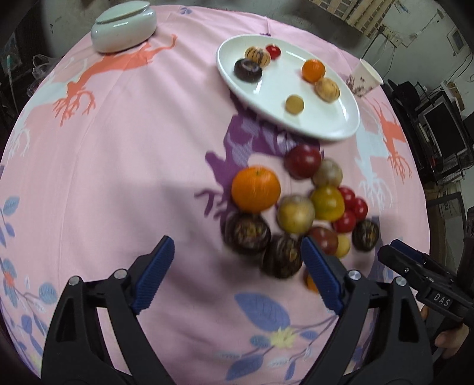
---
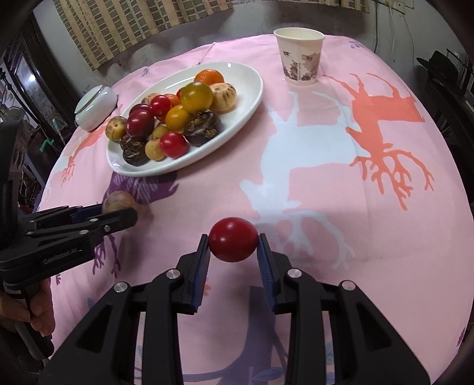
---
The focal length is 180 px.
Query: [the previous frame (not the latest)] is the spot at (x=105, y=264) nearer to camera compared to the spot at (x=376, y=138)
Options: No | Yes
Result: Yes
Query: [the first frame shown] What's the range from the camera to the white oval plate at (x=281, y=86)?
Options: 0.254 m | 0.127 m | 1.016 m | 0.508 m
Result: 0.254 m
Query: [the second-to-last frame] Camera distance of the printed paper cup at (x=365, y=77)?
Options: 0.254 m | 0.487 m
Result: 0.254 m
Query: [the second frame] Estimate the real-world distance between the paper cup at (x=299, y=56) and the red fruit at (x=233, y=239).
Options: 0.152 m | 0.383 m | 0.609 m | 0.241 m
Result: 0.241 m
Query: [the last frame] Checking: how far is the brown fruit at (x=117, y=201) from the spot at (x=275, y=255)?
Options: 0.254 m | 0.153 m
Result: 0.153 m
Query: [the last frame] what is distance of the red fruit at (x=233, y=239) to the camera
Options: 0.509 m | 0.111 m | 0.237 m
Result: 0.111 m
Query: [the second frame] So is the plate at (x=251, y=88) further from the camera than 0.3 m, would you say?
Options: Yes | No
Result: No
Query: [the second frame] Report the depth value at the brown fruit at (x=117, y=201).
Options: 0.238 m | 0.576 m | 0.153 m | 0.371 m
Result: 0.153 m
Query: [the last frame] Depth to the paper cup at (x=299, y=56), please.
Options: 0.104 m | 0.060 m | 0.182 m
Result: 0.182 m
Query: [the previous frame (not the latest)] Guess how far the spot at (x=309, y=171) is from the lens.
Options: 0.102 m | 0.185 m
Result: 0.185 m
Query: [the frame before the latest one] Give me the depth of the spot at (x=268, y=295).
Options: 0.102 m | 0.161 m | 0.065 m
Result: 0.161 m
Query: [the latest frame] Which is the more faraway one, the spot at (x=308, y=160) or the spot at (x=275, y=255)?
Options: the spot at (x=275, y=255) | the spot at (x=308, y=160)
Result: the spot at (x=308, y=160)
